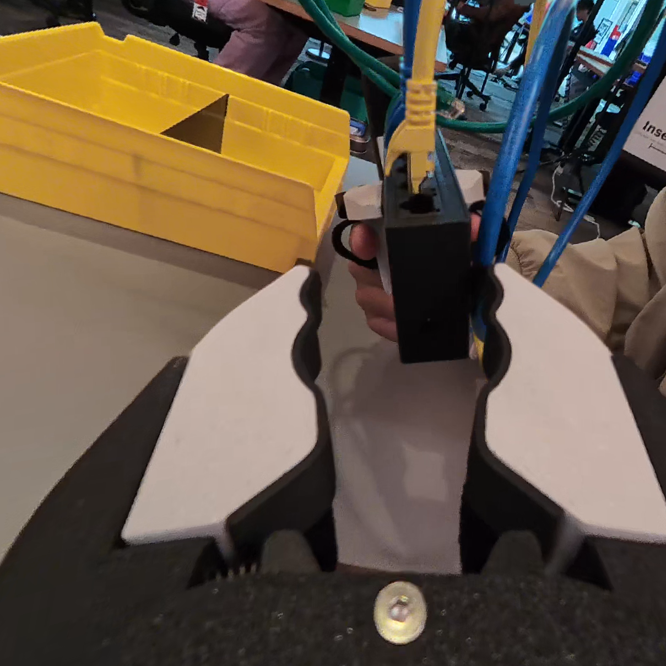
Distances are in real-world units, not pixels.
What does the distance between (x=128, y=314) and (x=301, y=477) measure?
32.0 cm

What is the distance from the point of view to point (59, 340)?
330 mm

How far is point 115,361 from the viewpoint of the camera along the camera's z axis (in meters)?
0.326

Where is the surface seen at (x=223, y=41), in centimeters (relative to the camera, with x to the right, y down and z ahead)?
(-45.3, -130.2, 199.4)

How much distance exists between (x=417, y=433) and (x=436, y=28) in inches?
10.81

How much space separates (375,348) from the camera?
0.385m

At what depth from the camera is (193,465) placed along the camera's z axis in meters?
0.076

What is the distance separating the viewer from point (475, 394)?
0.368 metres

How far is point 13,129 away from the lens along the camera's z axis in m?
0.375

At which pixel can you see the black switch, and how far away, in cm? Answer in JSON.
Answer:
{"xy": [427, 278], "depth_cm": 13.0}

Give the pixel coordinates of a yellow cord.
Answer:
(416,141)

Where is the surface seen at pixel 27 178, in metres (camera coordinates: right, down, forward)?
(-0.242, -0.130, 0.407)

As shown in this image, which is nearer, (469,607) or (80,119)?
(469,607)

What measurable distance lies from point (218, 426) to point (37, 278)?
34.6cm

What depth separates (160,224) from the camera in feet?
1.359

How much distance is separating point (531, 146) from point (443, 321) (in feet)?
0.309

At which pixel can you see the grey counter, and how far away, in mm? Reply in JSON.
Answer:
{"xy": [21, 347], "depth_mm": 320}

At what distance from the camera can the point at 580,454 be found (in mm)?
66
